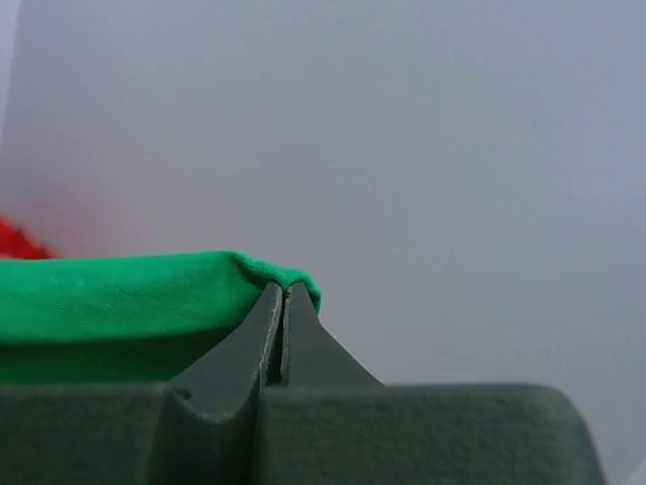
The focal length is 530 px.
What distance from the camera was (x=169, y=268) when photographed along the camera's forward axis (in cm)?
14.0

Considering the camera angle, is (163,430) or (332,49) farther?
(332,49)

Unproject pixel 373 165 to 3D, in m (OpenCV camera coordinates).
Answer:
(0.071, -0.109, 0.756)

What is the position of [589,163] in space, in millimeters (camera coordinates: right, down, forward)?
(327, -98, 656)

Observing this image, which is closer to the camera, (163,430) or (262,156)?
(163,430)

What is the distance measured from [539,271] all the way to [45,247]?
2.963 ft

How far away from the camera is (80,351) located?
14.5 centimetres

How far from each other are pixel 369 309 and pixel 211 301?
2.274ft

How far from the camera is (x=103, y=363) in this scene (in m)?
0.147

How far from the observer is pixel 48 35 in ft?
2.951

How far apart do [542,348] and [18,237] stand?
2.858 ft

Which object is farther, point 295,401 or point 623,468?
point 623,468

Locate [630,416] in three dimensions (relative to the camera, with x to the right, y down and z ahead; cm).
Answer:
(40.9, 23.1, 72.3)

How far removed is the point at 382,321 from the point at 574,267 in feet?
0.916

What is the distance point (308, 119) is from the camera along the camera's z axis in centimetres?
77.1

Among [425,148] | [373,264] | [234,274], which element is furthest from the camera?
[373,264]

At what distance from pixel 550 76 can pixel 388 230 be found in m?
0.291

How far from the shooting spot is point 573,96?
0.641 m

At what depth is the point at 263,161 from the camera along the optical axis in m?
0.816

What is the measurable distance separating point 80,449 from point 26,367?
0.443 ft

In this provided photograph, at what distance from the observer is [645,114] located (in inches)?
24.39

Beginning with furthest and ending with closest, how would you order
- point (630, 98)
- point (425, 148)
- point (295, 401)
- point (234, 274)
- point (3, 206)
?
point (3, 206) > point (425, 148) > point (630, 98) > point (234, 274) > point (295, 401)

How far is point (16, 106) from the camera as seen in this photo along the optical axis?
3.184ft
